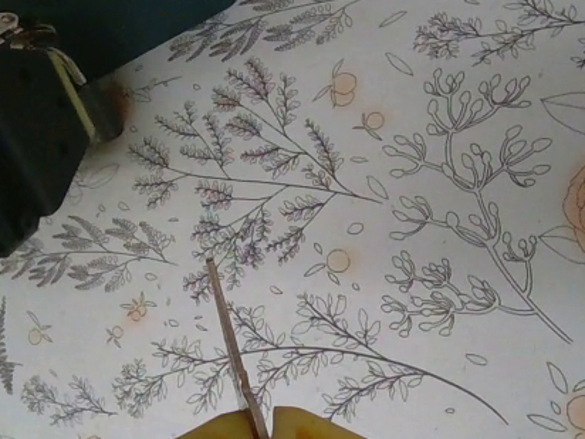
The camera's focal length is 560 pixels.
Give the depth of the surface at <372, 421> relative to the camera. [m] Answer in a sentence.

The surface at <372, 421> has a depth from the camera of 0.200 meters.

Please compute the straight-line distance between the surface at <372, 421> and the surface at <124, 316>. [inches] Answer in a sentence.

The 3D distance between the surface at <372, 421> and the surface at <124, 316> comes to 4.7 inches.

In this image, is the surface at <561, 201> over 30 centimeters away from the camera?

no

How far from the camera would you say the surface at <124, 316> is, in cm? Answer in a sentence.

From the lens, the surface at <124, 316> is about 24.7 centimeters away.

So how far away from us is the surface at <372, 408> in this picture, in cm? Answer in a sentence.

In camera coordinates, the surface at <372, 408> has a depth of 20.0 centimeters.

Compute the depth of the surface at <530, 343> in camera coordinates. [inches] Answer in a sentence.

The estimated depth of the surface at <530, 343> from the camera is 7.3 inches.

